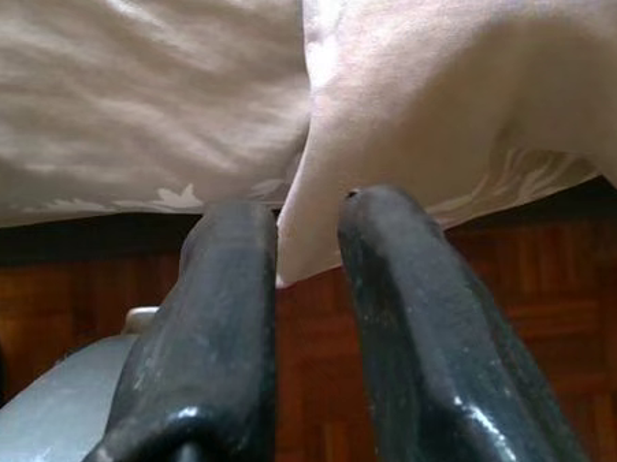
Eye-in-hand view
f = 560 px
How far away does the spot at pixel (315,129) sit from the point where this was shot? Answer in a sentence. From the lens, the spot at pixel (315,129) is about 8.2 in away.
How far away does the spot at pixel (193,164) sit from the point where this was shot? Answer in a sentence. From the lens, the spot at pixel (193,164) is about 10.6 in away.
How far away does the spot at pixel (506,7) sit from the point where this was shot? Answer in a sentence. From the lens, the spot at pixel (506,7) is about 6.1 in away.
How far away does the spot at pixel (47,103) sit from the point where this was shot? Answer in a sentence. From the lens, the spot at pixel (47,103) is about 9.6 in away.
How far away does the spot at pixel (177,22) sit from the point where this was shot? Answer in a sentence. From the lens, the spot at pixel (177,22) is about 9.0 in away.
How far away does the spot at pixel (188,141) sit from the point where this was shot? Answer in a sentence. From the lens, the spot at pixel (188,141) is about 10.3 in away.
